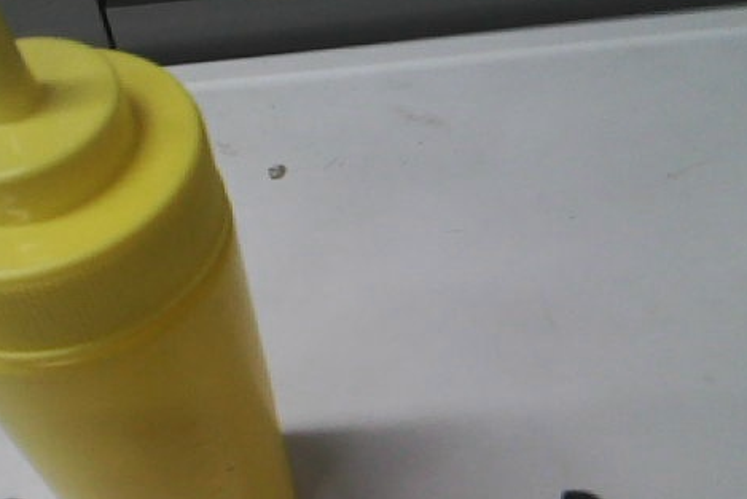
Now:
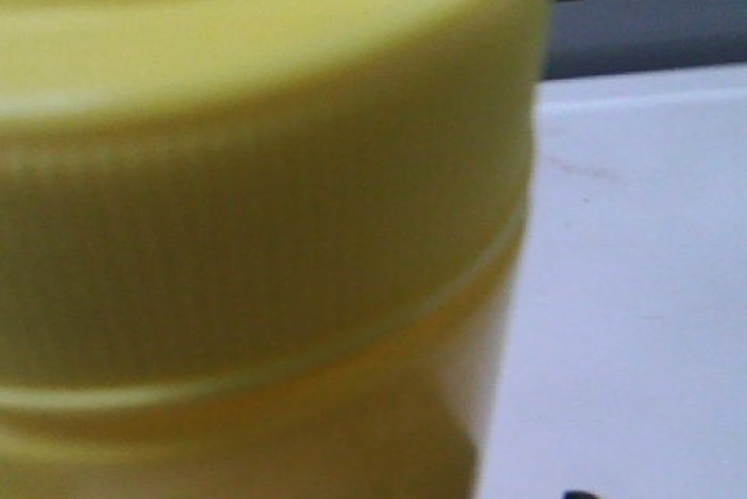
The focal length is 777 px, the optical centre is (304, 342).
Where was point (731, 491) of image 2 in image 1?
[488, 343]
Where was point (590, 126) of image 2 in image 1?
[430, 81]
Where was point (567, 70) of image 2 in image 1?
[417, 32]
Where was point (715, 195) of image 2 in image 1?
[511, 137]
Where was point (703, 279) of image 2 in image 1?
[493, 202]
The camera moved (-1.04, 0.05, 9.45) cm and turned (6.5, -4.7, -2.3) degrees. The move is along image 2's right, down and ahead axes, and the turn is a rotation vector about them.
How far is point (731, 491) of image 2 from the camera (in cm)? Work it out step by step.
In image 1: (488, 343)
Lens distortion: small
Without the rotation = (488, 343) rotated by (-6.5, 4.7, 2.3) degrees = (556, 442)
Parallax in x = 556 - 731 = -175 px
Pixels from centre = 556 - 304 = 252 px
Depth = (focal length * move right - pixels from centre * move ahead) / parallax = (777 * (-1.04) - 252 * 9.45) / (-175) = (-808.08 - 2381.4) / (-175) = -3189.48 / (-175) = 18.2 cm
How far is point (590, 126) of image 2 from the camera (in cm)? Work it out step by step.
In image 1: (430, 81)
Lens distortion: small
Without the rotation = (430, 81) rotated by (-6.5, 4.7, 2.3) degrees = (500, 179)
Parallax in x = 500 - 590 = -90 px
Pixels from centre = 500 - 304 = 196 px
Depth = (focal length * move right - pixels from centre * move ahead) / parallax = (777 * (-1.04) - 196 * 9.45) / (-90) = (-808.08 - 1852.2) / (-90) = -2660.28 / (-90) = 29.6 cm
